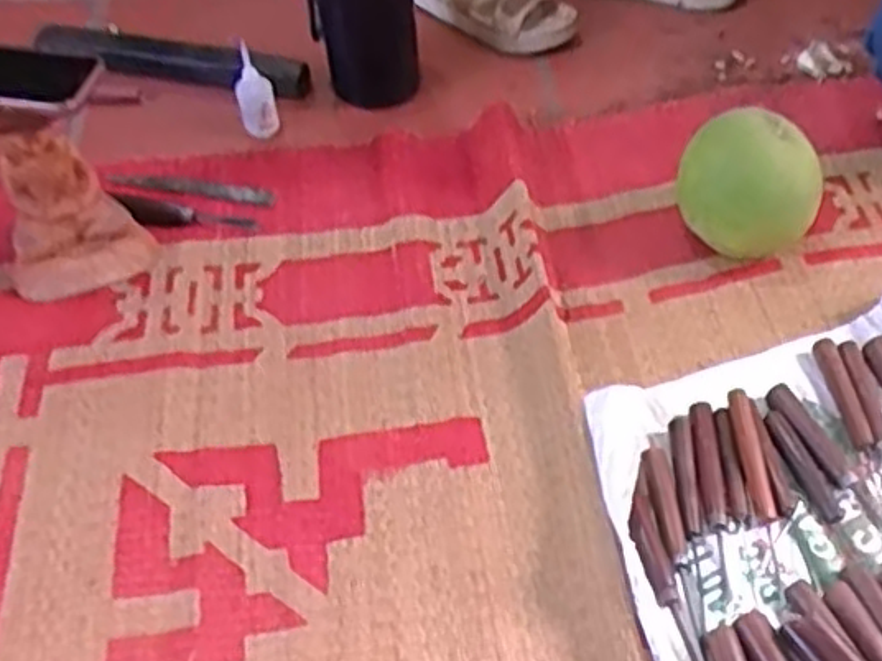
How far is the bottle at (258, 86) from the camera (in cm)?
96.7
